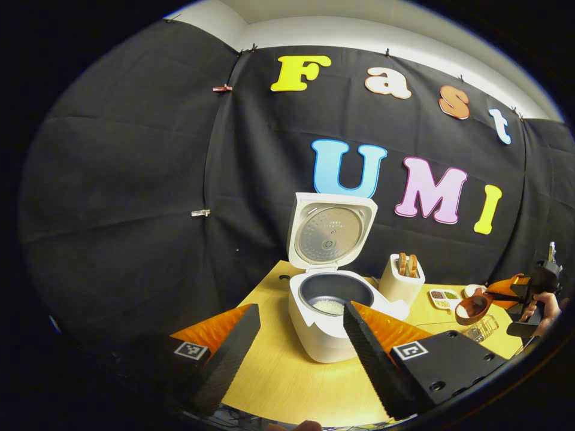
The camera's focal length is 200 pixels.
Question: For the white rice cooker located at [327, 335] and the dark pot located at [329, 305], whose distance to the camera is larger?
A) the white rice cooker
B) the dark pot
Answer: B

Question: Please determine whether the white chopstick holder located at [401, 280] is closer to the camera than point [332, 324].
A) Yes
B) No
Answer: B

Question: How far does the dark pot located at [329, 305] sit from the white rice cooker located at [327, 335]?
A) 53.6 cm
B) 12.4 cm
C) 25.7 cm
D) 5.9 cm
Answer: C

Question: How far is point [200, 145] from where the picture was taken?
A) 157.4 cm
B) 39.8 cm
C) 79.2 cm
Answer: C

